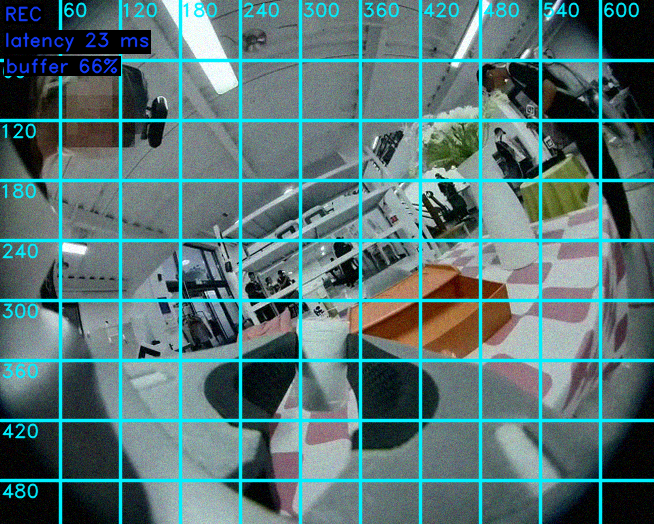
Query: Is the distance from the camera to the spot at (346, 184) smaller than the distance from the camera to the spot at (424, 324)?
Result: nope
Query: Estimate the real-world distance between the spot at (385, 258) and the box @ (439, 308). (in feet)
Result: 13.8
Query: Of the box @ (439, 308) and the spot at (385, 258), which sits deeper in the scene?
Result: spot at (385, 258)
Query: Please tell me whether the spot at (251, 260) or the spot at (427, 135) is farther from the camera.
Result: spot at (251, 260)
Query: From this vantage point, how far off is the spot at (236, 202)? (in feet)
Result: 7.1
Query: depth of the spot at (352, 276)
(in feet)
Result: 9.6
